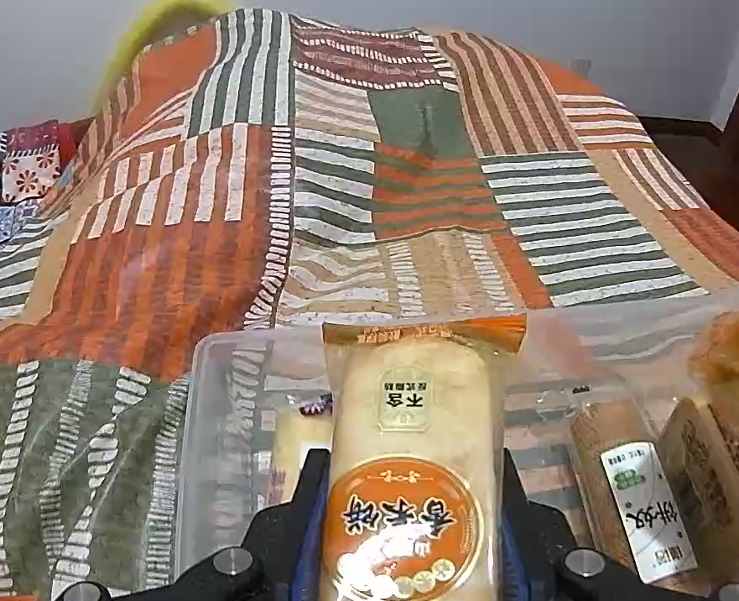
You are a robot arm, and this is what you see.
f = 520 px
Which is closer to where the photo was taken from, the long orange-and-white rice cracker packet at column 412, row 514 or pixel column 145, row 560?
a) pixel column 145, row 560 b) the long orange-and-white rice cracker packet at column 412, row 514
b
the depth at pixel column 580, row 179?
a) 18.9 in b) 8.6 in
a
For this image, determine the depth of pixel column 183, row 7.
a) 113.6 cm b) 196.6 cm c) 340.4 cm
a
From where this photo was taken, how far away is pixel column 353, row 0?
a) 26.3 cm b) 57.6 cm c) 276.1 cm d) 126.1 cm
d
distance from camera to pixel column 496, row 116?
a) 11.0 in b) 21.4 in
b
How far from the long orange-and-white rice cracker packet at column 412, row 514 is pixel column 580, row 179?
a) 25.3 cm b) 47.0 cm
b
